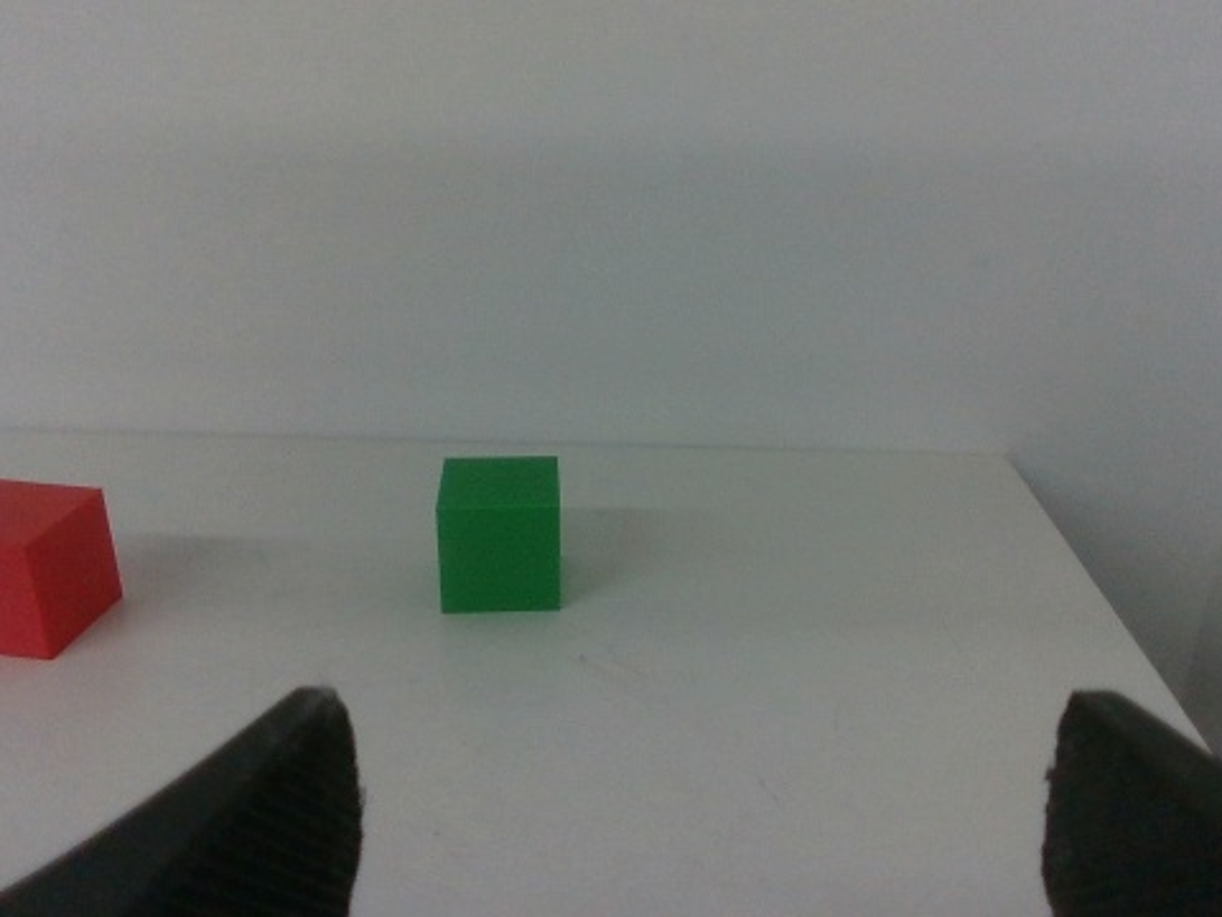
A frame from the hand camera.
Input: Turned a quarter turn clockwise, would the green cube @ [500, 492] sit above the red cube @ [14, 556] in the picture?
Output: no
Input: Sorting detections by x descending, would the red cube @ [14, 556] come after or before an object sitting exactly at the image centre?
Output: after
